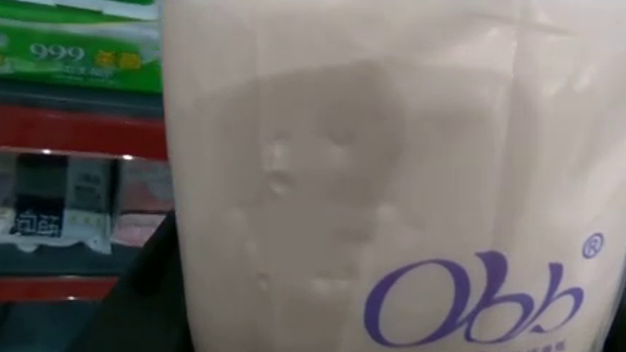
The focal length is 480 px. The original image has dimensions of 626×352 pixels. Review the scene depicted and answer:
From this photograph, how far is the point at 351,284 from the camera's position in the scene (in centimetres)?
6.8

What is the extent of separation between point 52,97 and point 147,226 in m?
0.398

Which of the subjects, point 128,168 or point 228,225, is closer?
point 228,225

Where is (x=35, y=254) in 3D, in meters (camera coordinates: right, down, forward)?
(-0.413, 0.117, 0.734)

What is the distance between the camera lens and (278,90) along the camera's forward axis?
59 millimetres

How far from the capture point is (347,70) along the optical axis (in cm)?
5.7

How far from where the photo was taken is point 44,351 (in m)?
1.045

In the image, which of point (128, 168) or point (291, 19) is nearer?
point (291, 19)

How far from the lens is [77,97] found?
1.306 ft

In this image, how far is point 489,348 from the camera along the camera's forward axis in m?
0.070

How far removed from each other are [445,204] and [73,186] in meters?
0.787

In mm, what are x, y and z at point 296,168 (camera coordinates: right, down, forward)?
(-2, -1, 63)

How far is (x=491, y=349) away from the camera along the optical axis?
71 mm

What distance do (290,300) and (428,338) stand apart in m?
0.021

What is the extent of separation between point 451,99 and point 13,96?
0.416 meters

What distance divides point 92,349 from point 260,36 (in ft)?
0.174

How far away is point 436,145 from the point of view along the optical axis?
5.9 centimetres

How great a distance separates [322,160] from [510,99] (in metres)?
0.025

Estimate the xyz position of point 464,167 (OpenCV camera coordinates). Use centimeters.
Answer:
(2.0, -0.1, 6.0)

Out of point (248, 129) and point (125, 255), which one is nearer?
point (248, 129)

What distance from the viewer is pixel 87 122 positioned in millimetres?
397
